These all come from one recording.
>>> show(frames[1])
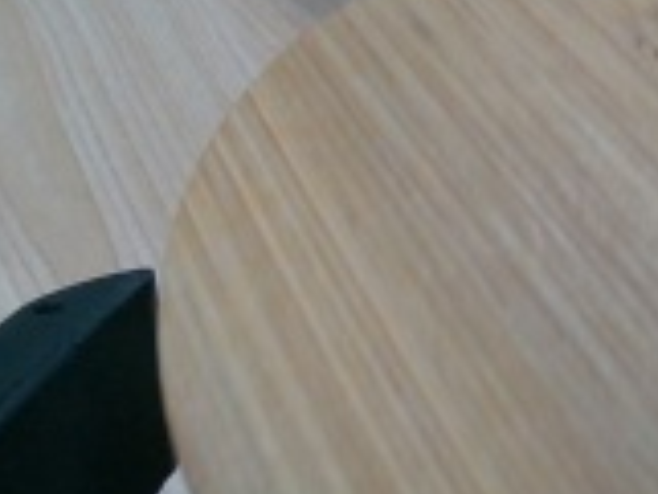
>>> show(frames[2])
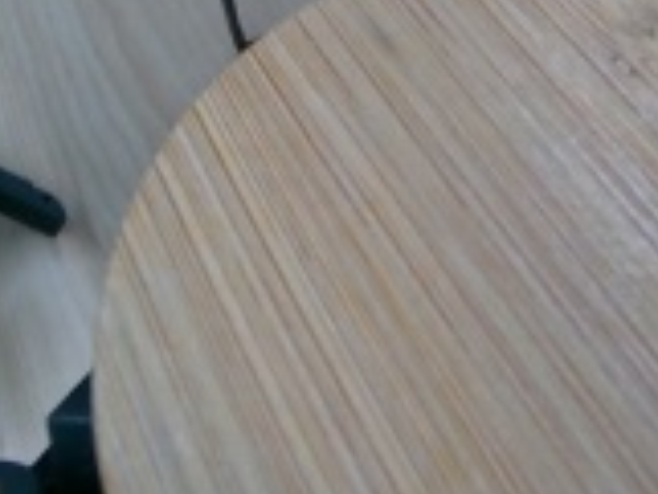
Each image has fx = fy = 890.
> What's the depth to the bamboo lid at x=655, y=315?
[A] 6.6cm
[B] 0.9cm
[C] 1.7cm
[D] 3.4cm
A
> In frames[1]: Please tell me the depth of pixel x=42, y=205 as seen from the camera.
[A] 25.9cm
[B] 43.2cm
A
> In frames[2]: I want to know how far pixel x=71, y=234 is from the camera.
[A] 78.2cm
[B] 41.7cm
B
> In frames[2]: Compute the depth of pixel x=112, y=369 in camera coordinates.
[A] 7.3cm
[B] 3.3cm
A
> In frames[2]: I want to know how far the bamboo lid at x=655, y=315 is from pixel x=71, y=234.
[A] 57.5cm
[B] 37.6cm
B
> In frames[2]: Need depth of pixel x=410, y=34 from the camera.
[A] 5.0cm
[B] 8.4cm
B
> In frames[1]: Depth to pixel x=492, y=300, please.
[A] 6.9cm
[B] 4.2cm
A
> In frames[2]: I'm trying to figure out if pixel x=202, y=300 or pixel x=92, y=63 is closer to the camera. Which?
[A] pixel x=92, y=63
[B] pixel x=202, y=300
B
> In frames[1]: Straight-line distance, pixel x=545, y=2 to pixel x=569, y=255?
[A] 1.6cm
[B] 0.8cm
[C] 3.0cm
C
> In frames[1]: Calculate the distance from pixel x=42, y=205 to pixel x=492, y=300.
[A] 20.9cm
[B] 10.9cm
A
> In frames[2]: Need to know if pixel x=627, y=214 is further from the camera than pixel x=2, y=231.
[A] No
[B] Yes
A
